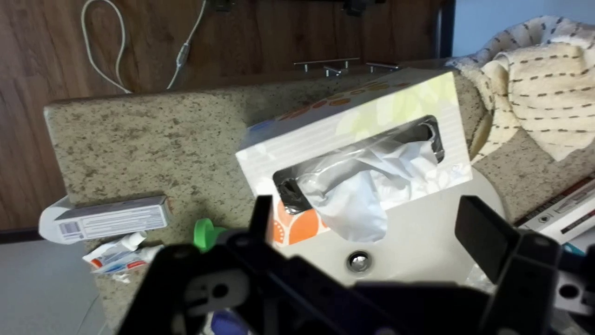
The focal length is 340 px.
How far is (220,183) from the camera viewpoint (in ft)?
1.55

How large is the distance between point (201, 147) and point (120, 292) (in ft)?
0.88

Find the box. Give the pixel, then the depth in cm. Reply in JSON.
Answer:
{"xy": [330, 137], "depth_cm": 33.7}

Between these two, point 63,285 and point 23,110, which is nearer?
point 63,285

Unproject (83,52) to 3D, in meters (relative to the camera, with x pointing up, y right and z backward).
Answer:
(0.402, -0.754, -1.188)

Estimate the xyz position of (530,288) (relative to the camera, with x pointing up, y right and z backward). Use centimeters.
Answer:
(-3.0, 5.8, -8.6)

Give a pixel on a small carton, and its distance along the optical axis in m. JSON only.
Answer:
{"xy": [114, 220], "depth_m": 0.452}

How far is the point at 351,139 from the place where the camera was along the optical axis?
0.34 meters

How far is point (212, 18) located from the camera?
3.867 feet

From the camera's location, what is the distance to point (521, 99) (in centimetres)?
41.7

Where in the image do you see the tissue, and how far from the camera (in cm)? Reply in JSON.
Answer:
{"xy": [356, 202], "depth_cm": 34.4}

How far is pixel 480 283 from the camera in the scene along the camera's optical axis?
0.56m

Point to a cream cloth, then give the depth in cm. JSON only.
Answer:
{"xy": [548, 93], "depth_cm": 40.0}

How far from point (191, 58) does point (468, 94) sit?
1025 mm

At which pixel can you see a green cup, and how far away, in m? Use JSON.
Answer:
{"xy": [203, 235], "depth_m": 0.453}

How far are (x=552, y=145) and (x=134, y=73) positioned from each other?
1.25 m

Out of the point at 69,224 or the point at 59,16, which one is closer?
the point at 69,224

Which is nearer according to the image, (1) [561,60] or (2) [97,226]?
(1) [561,60]

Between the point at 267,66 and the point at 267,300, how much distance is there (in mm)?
1217

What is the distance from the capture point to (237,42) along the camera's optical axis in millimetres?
1207

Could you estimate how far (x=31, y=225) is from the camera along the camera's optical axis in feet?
4.63

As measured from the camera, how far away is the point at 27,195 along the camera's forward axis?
4.483ft

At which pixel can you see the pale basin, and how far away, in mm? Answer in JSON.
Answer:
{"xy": [418, 251], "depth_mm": 666}
